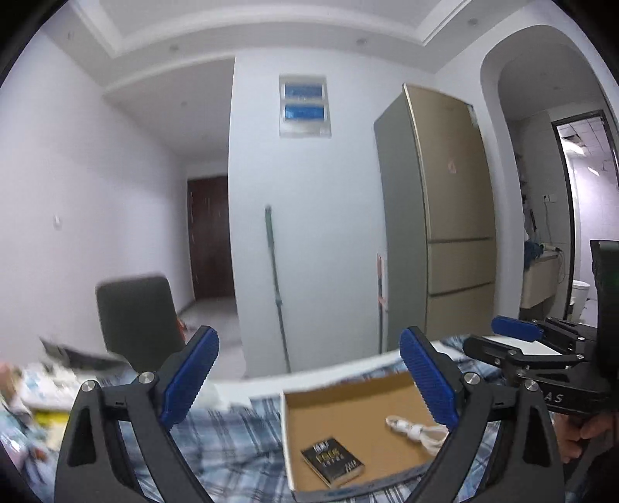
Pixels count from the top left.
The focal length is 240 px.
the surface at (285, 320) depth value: 1.41 m
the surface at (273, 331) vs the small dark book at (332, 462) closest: the small dark book at (332, 462)
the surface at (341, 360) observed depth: 1.48 m
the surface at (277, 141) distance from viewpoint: 1.32 m
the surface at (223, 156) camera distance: 3.60 m
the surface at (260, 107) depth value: 1.28 m
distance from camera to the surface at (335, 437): 0.26 m
